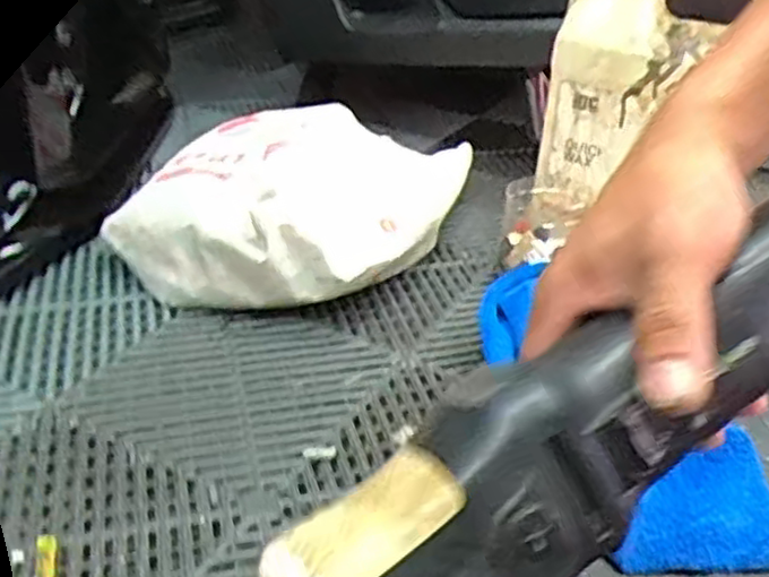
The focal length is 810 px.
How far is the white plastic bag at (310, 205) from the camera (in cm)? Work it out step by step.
Edges: (101, 226), (464, 186)
Actual size ≈ 37.9 cm
Apparent size = √((464 - 101)² + (226 - 186)²) = 365 px
Depth = focal length · actual size / apparent size = 810 · 37.9 / 365 = 84.1 cm
